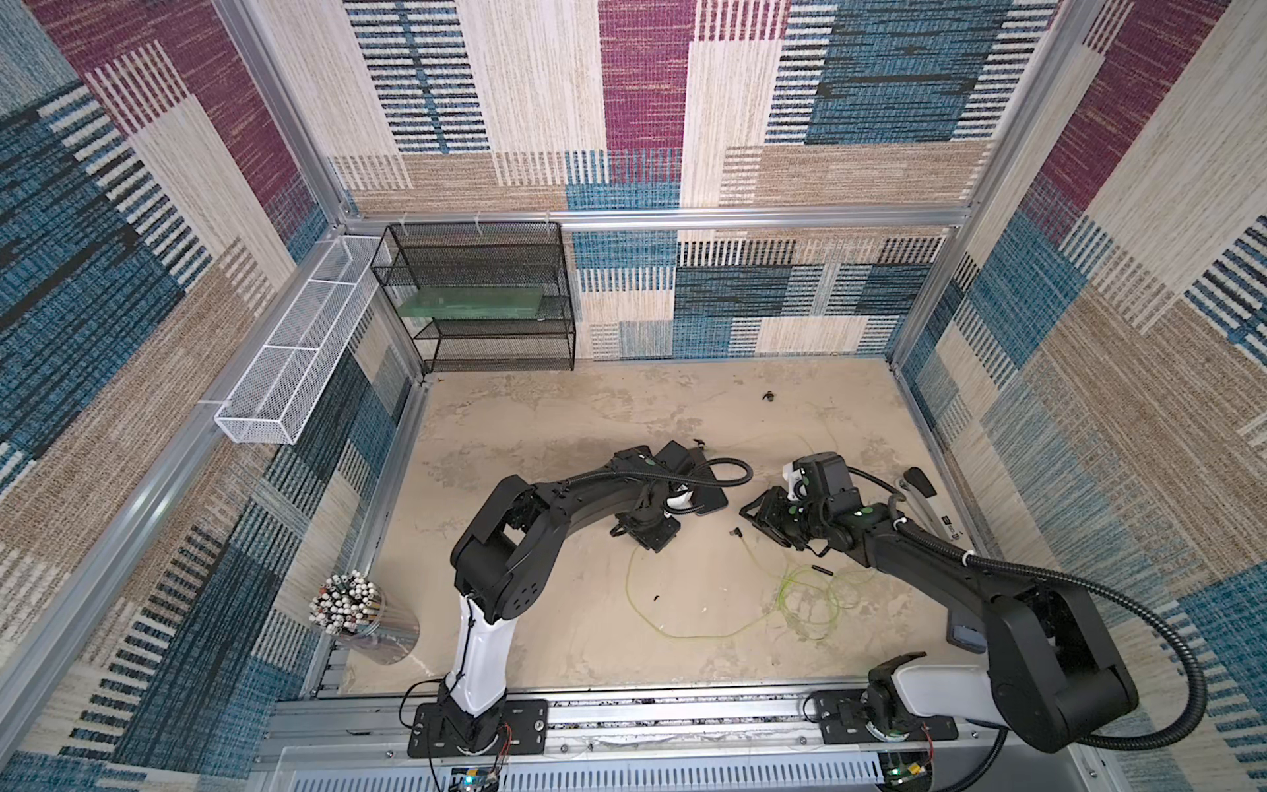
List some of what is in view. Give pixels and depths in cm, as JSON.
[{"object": "black wire mesh shelf", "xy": [482, 296], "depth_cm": 108.3}, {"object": "green board on shelf", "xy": [414, 302], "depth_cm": 103.1}, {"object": "clear cup of coloured sticks", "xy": [348, 606], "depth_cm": 68.3}, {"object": "white wire mesh basket", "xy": [315, 348], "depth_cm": 72.7}]
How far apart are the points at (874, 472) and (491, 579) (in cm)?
82.9
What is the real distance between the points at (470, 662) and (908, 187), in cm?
106.1
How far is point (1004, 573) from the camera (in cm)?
49.7
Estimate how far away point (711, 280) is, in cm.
111.0
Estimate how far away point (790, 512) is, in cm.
78.2
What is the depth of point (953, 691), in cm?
55.6
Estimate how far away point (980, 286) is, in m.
0.970
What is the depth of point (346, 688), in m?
0.792
